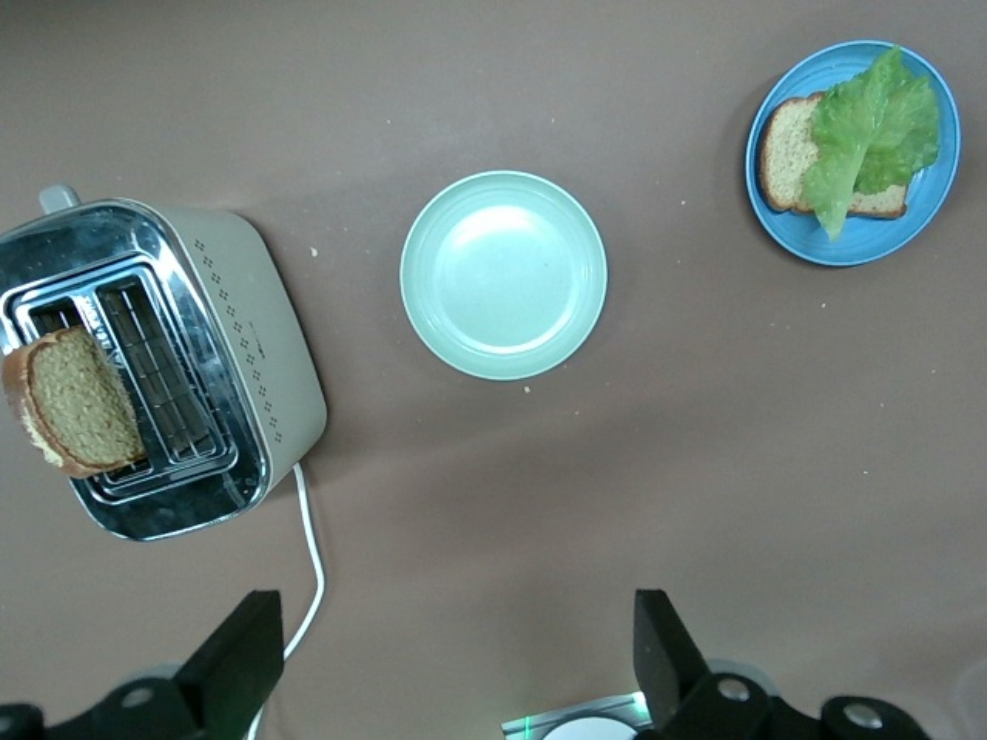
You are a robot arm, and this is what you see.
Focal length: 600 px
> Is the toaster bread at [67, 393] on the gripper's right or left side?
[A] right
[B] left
[B] left
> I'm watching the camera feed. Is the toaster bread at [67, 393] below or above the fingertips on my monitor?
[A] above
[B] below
[A] above
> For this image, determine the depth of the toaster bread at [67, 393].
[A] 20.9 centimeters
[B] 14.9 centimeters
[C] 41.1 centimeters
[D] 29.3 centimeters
[C] 41.1 centimeters
